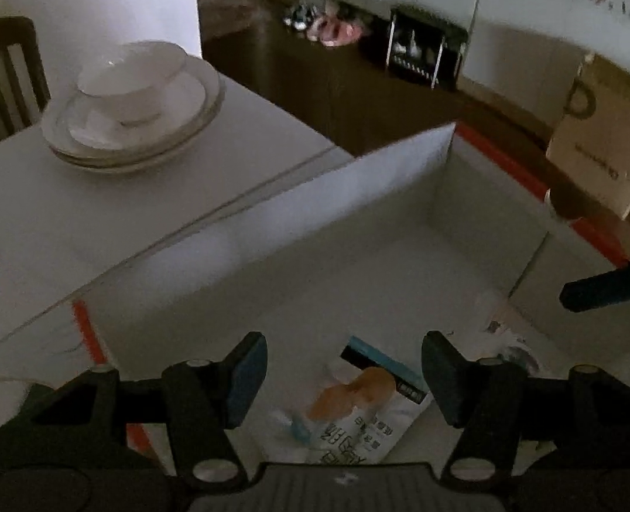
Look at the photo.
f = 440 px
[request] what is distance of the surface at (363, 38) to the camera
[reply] Depth: 222.9 cm.
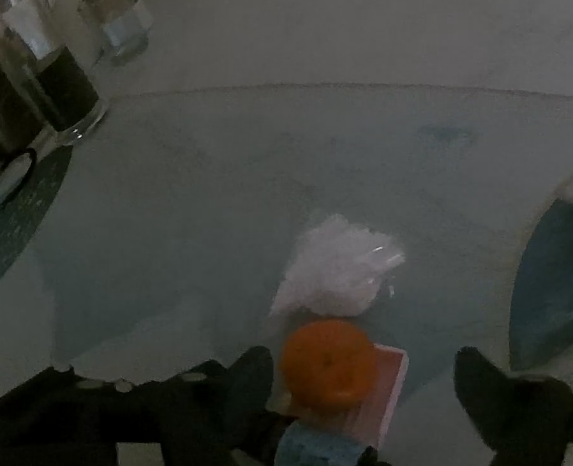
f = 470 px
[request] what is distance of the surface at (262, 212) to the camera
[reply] Depth: 27.3 cm.
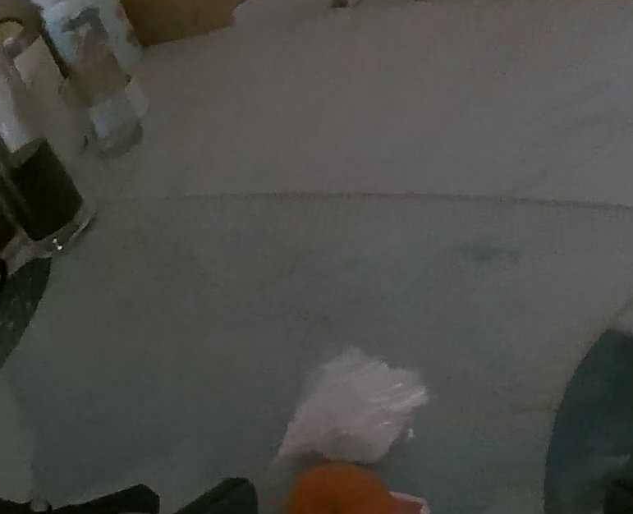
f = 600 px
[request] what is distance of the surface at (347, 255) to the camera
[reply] Depth: 33.4 cm.
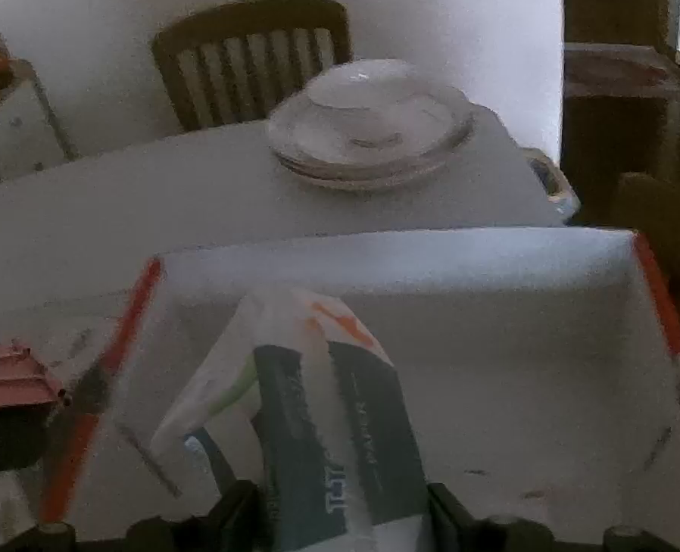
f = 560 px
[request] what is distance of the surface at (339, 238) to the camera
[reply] Depth: 30.7 cm.
